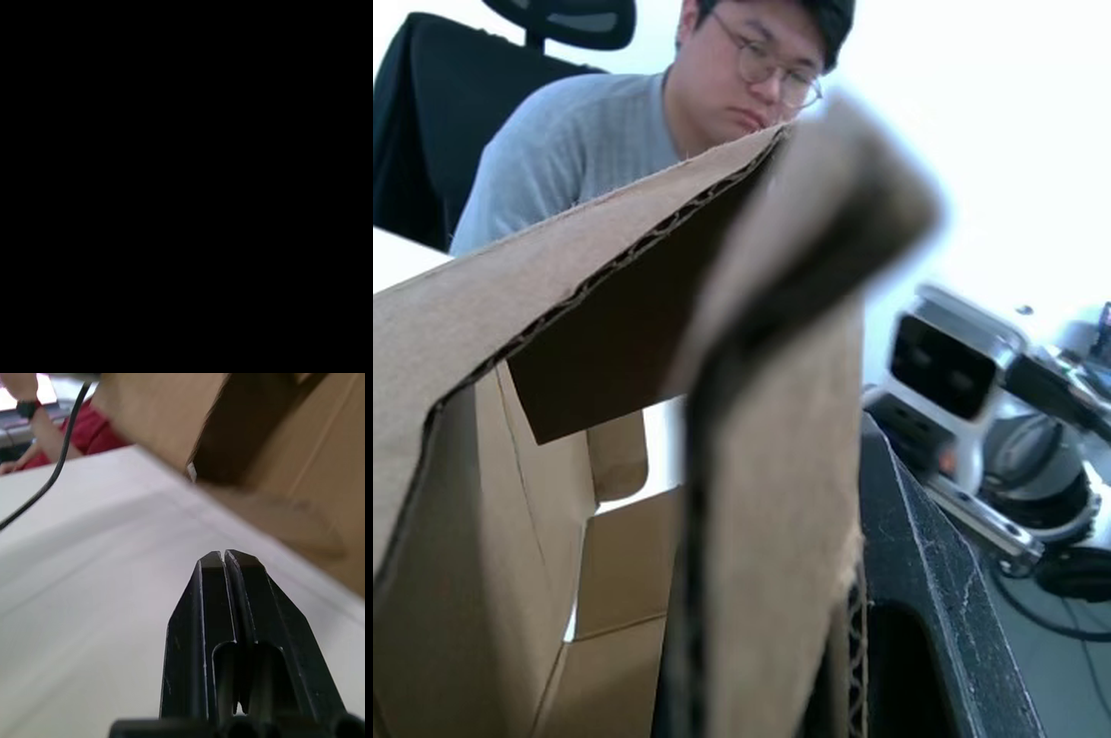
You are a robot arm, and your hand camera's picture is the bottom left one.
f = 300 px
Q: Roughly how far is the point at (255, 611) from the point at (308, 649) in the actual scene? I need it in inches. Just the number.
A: 0.5
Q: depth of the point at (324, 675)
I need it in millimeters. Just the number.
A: 57
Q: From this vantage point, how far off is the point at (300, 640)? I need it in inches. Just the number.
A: 2.4
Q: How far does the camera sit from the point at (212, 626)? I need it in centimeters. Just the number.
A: 6.2
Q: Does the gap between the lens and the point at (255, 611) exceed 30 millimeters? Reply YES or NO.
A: YES.
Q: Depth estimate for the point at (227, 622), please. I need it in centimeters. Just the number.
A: 6.3
